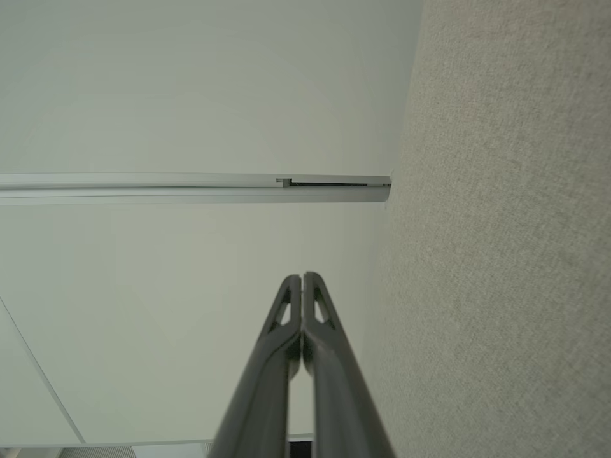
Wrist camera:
what's the real distance pixel 428,327 to pixel 582,48
A: 216 millimeters
B: 65 millimeters
C: 35 millimeters
D: 118 millimeters
A: 216 millimeters
How much farther from the viewer is pixel 428,327 than pixel 575,430?
A: 64 millimeters
B: 147 millimeters
C: 222 millimeters
D: 97 millimeters
B: 147 millimeters
Is pixel 167,114 further back in the scene than pixel 529,353?
A: No
B: Yes
B: Yes
Of pixel 582,48 and pixel 32,335, which lies nearer to the camera?
A: pixel 582,48
B: pixel 32,335
A: pixel 582,48
What's the camera depth reading for pixel 42,250?
A: 599 millimeters
B: 2636 millimeters
C: 5527 millimeters
D: 1257 millimeters
A: 599 millimeters
